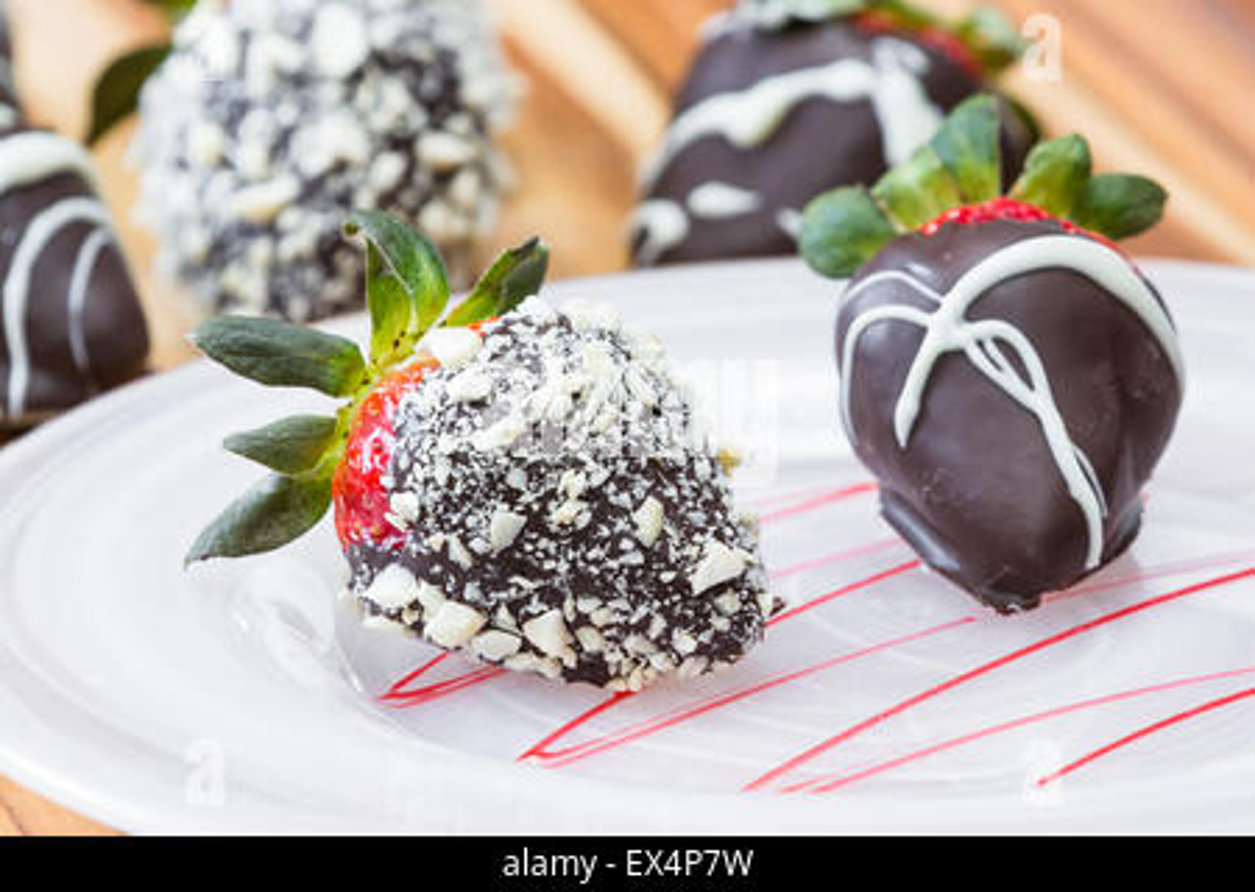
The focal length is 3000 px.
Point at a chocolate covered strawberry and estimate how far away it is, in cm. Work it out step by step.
Pixel: (503, 478)
Opposite edges: (213, 321), (765, 617)
Size in the image = √((765 − 213)² + (617 − 321)²) = 626 px
Actual size ≈ 5.9 cm
Distance from the camera = focal length × actual size ÷ size in the image = 3000 × 5.9 ÷ 626 = 28.3 cm
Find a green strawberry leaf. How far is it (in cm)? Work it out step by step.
Pixel: (283, 355)
Opposite edges: (193, 333), (363, 374)
Size in the image = √((363 − 193)² + (374 − 333)²) = 175 px
Actual size ≈ 1.7 cm
Distance from the camera = focal length × actual size ÷ size in the image = 3000 × 1.7 ÷ 175 = 29.1 cm
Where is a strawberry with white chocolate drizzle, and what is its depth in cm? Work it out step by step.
Pixel: (999, 355)
Opposite edges: (960, 110), (1038, 600)
Size in the image = √((1038 − 960)² + (600 − 110)²) = 496 px
Actual size ≈ 5.0 cm
Distance from the camera = focal length × actual size ÷ size in the image = 3000 × 5.0 ÷ 496 = 30.2 cm
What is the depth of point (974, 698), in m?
0.296
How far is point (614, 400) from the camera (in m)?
0.284
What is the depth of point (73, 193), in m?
0.388
